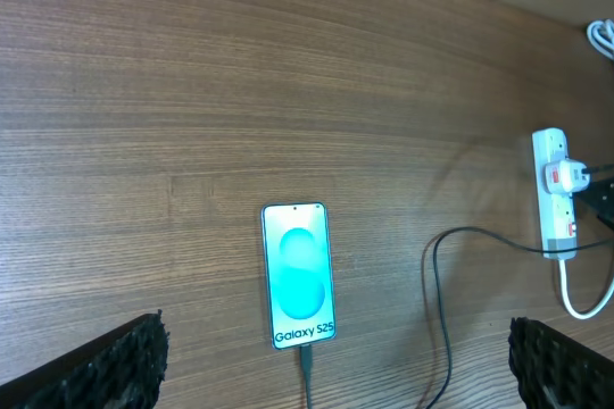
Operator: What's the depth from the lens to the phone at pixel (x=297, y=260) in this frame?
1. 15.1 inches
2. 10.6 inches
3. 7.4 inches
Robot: 1
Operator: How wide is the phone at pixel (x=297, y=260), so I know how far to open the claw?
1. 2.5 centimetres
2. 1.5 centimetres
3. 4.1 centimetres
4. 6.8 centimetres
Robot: 4
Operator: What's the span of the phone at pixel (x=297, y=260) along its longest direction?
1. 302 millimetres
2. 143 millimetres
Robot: 2
